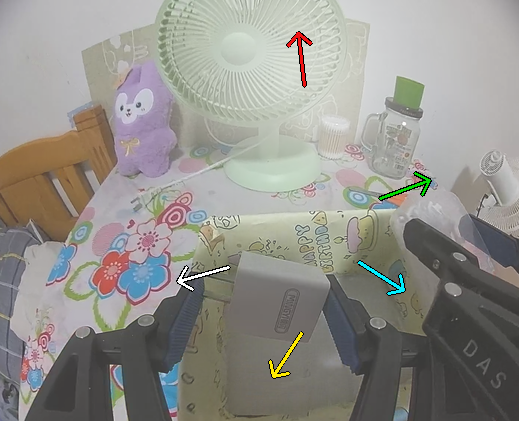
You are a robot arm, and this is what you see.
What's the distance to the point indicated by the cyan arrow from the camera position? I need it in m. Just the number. 0.182
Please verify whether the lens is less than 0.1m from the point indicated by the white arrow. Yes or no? No.
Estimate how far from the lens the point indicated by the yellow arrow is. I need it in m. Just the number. 0.156
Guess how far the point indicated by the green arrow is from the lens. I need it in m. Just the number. 0.376
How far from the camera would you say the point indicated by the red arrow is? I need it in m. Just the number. 0.167
